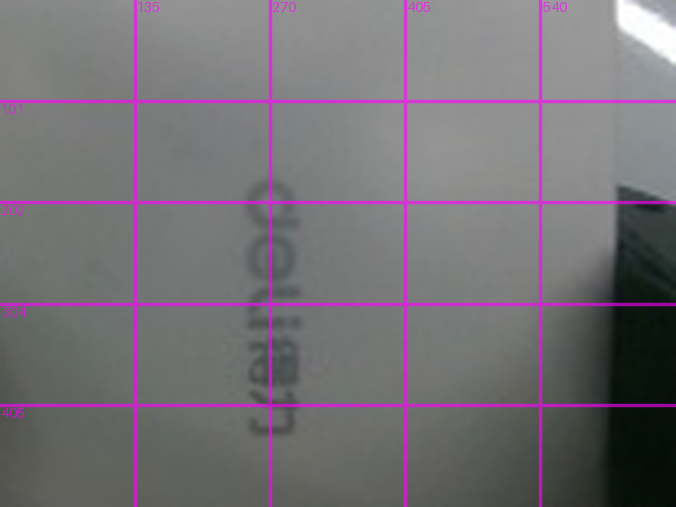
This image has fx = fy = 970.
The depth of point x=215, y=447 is 0.09 metres.
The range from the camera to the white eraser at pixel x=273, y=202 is 0.08 metres.
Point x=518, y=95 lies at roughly 0.09 metres from the camera.
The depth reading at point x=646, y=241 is 0.09 metres.
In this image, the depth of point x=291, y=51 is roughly 0.08 metres.
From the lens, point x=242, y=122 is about 0.08 metres away.
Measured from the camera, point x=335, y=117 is 0.08 metres away.
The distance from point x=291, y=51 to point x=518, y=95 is 0.02 metres.
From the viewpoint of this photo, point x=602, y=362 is 0.09 metres away.
